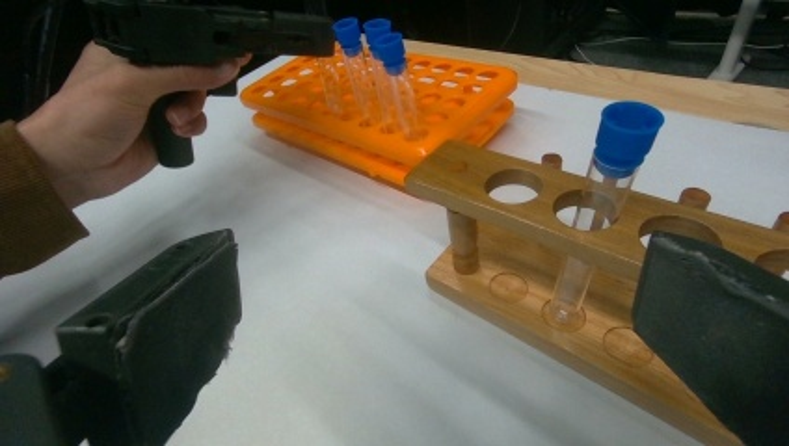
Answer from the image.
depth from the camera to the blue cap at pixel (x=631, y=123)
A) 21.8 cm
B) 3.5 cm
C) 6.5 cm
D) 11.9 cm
D) 11.9 cm
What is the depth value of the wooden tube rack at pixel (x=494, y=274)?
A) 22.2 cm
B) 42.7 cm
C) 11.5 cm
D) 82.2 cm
A) 22.2 cm
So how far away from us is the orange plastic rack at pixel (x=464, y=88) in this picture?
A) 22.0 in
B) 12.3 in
B) 12.3 in
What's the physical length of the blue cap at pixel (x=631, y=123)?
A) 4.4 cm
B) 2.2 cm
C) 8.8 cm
B) 2.2 cm
